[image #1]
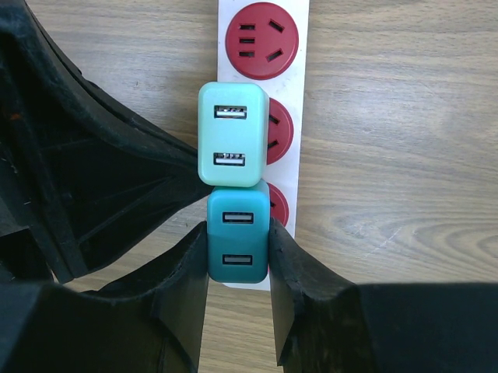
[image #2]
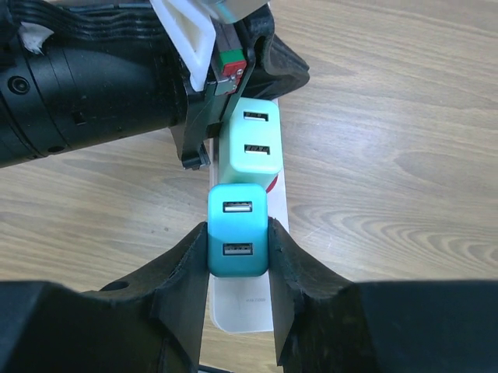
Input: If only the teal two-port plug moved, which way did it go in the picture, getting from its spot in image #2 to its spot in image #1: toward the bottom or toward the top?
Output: Toward the top.
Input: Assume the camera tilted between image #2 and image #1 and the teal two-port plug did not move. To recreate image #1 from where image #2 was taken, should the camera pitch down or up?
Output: Down.
